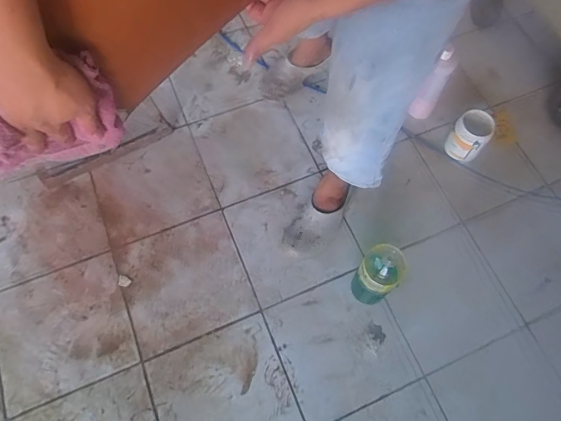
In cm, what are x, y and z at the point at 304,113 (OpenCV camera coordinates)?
(7.8, -30.3, 126.2)

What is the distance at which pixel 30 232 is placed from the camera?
1.147m

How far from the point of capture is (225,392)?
3.206ft

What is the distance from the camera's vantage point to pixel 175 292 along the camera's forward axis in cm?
106.8

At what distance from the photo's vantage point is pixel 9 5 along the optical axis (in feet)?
1.104

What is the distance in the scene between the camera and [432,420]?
947mm

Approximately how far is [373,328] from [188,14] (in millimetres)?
820

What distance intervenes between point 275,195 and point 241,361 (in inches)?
17.62

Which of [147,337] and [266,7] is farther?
[147,337]

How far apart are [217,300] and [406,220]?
0.557 metres

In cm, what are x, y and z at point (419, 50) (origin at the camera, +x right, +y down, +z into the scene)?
(17.6, -20.2, 49.9)

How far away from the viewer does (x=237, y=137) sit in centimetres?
123.6

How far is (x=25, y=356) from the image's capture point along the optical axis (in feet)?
3.387

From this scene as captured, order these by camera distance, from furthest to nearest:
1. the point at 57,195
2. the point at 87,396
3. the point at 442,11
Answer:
the point at 57,195 > the point at 87,396 > the point at 442,11

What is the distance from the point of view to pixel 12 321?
3.488 feet

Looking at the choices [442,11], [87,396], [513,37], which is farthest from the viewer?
[513,37]

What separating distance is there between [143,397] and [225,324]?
9.76 inches

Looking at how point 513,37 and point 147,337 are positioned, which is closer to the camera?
point 147,337

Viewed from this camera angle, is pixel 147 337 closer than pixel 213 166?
Yes

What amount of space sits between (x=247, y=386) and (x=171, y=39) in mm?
796

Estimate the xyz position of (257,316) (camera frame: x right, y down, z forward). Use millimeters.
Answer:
(-56, 270, 1038)

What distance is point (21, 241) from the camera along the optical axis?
1.137 meters

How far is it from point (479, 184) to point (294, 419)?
2.740ft
